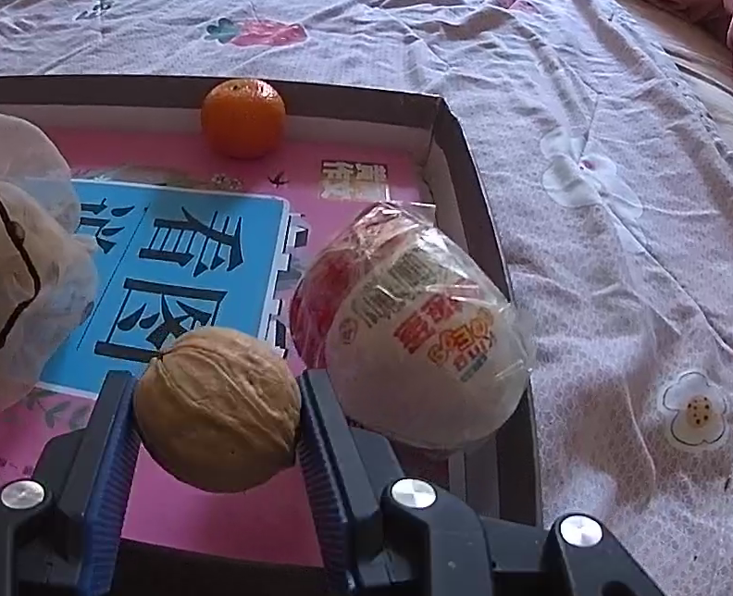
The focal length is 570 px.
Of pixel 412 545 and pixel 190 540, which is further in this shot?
pixel 190 540

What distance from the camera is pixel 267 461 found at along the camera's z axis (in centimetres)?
10.4

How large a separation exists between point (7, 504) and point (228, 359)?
49 millimetres

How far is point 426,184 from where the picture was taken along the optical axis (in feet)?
0.847

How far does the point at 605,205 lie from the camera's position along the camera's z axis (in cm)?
26.4

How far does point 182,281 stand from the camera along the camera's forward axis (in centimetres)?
19.7

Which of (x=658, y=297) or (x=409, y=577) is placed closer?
(x=409, y=577)

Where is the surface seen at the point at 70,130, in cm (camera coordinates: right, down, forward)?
(-15.3, -8.8, 26.1)

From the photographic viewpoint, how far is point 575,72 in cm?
40.4

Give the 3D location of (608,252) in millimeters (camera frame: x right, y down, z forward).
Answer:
(110, -17, 238)

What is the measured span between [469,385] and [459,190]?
0.396 ft

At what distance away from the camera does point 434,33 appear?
0.422 metres

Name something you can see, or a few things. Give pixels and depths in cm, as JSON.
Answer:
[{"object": "wrapped egg-shaped snack", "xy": [412, 325], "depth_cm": 13.1}, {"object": "walnut", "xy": [217, 408], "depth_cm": 10.0}]

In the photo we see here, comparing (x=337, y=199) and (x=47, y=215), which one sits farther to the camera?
(x=337, y=199)

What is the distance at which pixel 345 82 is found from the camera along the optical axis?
347 mm

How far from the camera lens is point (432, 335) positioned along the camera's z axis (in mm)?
130

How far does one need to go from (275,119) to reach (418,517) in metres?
0.209

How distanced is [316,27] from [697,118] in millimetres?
297
